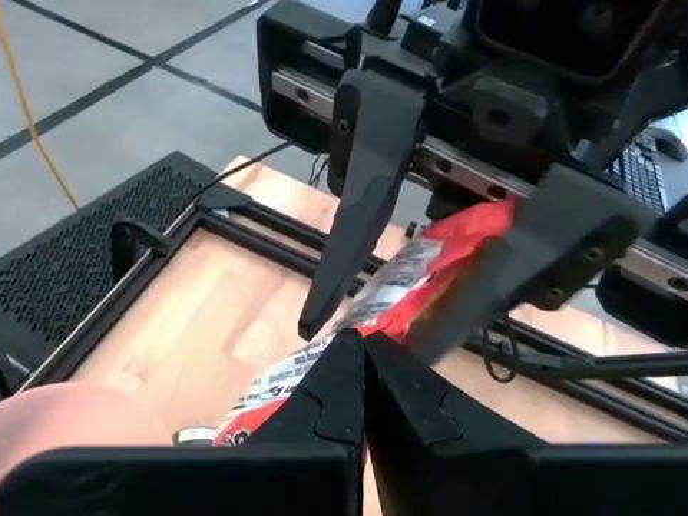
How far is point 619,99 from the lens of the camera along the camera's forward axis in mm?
151

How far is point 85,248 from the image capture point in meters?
0.85

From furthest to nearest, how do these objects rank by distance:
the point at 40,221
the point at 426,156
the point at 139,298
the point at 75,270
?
the point at 40,221
the point at 75,270
the point at 139,298
the point at 426,156

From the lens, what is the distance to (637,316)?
6.85 inches

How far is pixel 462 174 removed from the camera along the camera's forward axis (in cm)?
16.8

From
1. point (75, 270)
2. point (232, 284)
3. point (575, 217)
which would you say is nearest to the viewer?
point (575, 217)

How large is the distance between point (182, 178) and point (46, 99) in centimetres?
143.4

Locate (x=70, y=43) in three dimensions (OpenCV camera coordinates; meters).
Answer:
(-1.432, -1.123, 2.326)

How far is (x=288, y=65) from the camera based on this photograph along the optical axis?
7.08 inches

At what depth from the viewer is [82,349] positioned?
0.44 metres

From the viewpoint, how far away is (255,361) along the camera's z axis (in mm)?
507

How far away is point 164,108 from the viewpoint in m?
2.20

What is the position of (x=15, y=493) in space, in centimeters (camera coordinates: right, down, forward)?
(-2.6, 1.8, 3.4)

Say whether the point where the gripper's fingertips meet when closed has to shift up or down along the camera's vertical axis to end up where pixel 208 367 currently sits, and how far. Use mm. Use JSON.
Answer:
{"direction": "down", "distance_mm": 97}

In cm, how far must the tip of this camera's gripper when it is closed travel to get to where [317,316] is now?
2.5

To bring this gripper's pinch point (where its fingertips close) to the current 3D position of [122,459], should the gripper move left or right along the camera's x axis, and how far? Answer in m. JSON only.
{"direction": "left", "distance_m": 0.019}

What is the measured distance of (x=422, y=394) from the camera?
0.07 meters

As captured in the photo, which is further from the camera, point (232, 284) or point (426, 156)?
point (232, 284)

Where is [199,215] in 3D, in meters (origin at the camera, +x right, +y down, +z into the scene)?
(-0.192, -0.056, 0.603)

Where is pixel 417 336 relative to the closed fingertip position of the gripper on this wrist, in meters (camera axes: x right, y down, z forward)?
(0.017, 0.001, 0.018)

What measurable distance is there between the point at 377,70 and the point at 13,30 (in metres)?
2.90

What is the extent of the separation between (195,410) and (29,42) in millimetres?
2604

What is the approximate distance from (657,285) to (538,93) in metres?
0.09

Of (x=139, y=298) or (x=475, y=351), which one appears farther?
(x=475, y=351)

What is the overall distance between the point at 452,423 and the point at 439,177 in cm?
12.8

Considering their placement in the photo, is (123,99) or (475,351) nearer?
(475,351)
